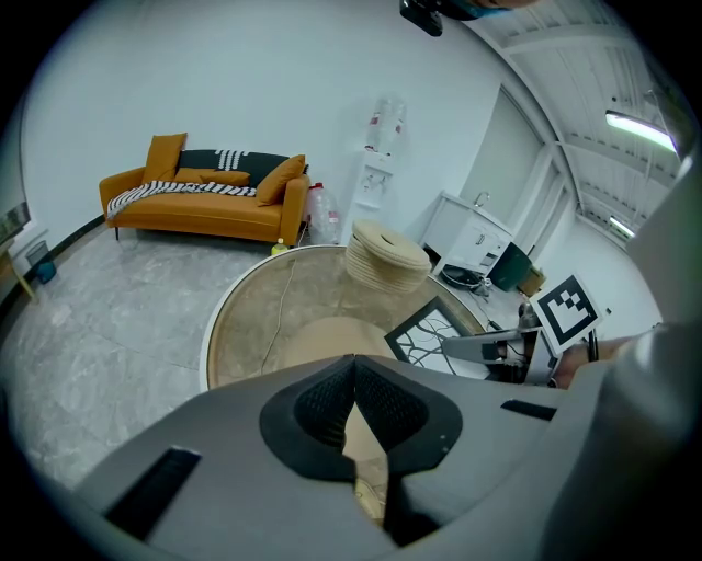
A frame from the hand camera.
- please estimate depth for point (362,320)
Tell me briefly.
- Judging by eye, point (362,320) is 644 mm from the camera.
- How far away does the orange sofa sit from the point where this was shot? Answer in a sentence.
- The range from the camera to the orange sofa is 763 mm.
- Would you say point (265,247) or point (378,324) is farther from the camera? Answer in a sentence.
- Between point (265,247) and point (378,324), the greater distance from the camera belongs to point (265,247).
